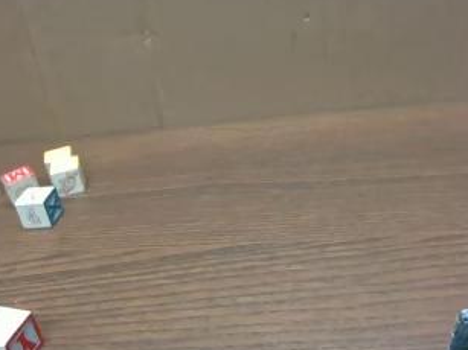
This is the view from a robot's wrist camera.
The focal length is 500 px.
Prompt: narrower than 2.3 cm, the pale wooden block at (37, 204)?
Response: no

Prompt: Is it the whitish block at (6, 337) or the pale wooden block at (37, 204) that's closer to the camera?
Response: the whitish block

